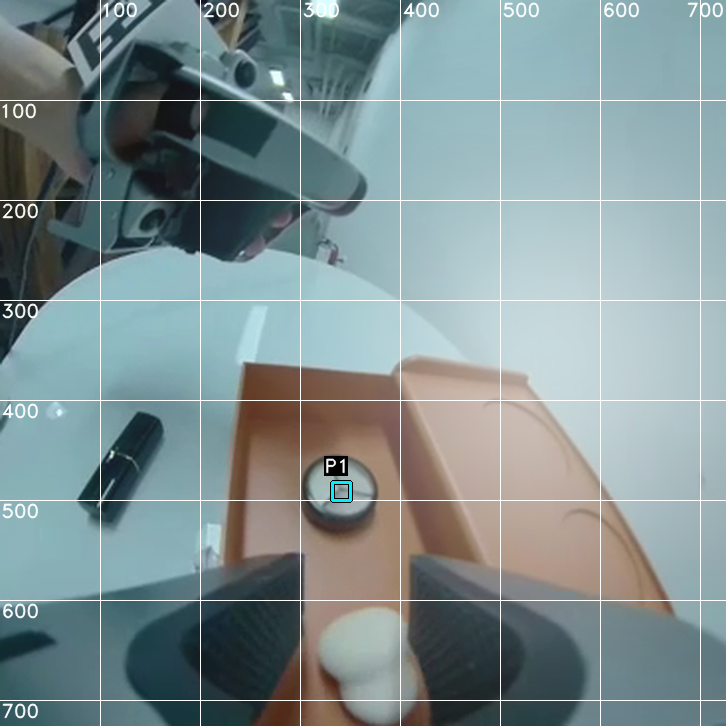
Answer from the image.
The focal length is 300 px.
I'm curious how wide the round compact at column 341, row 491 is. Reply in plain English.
Roughly 1.8 inches.
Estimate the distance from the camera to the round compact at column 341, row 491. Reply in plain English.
Close to 7.2 inches.
